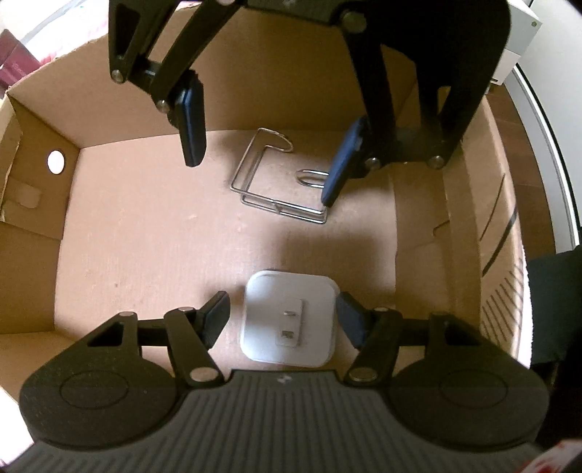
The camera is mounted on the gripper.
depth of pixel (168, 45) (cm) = 12.3
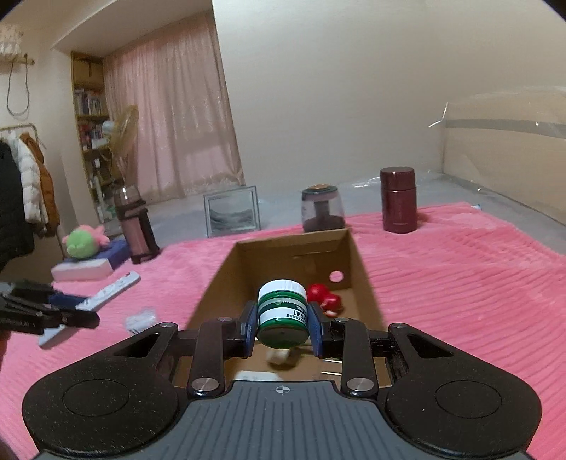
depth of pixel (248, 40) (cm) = 119.4
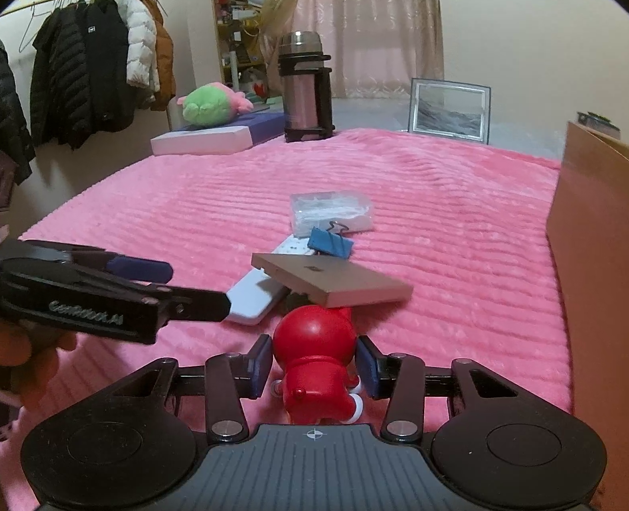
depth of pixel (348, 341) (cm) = 12.4
